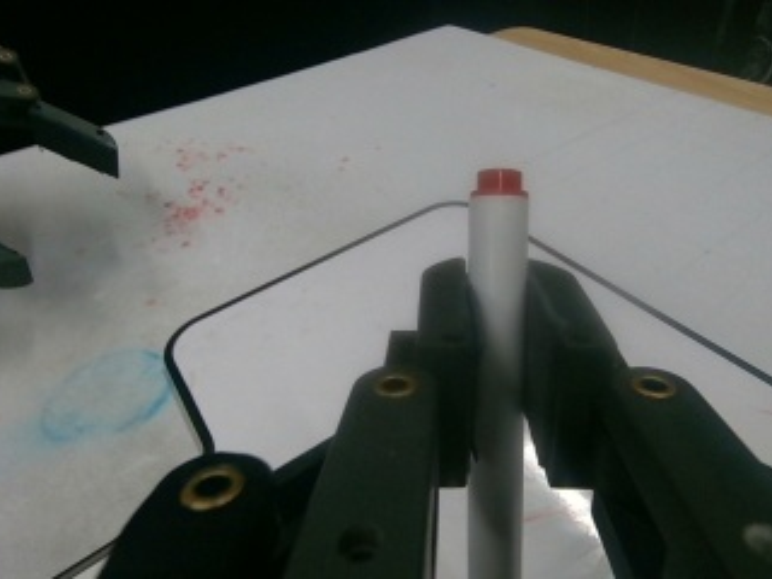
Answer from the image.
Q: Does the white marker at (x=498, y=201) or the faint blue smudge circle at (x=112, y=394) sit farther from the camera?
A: Probably the faint blue smudge circle.
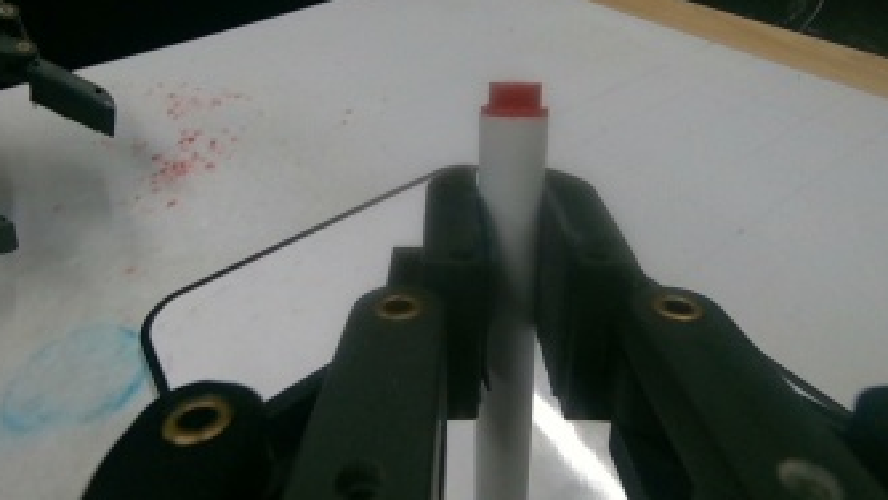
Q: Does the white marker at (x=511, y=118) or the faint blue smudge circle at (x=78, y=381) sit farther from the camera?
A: Probably the faint blue smudge circle.
